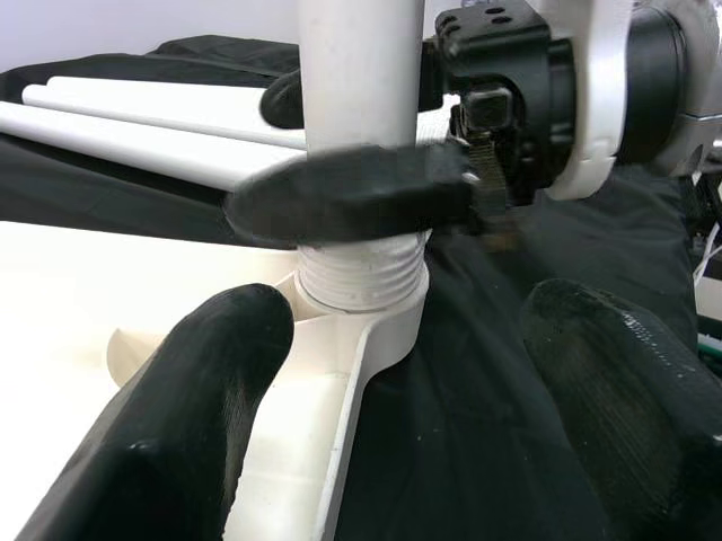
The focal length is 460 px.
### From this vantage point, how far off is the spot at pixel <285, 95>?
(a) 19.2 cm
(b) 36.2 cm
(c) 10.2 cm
(a) 19.2 cm

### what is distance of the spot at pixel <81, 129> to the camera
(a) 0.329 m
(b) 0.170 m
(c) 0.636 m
(a) 0.329 m

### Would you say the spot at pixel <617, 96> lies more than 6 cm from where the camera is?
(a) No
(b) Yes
(b) Yes

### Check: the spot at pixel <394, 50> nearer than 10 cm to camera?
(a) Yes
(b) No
(b) No

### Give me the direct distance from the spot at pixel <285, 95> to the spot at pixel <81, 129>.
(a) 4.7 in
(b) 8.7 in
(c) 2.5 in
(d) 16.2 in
(b) 8.7 in

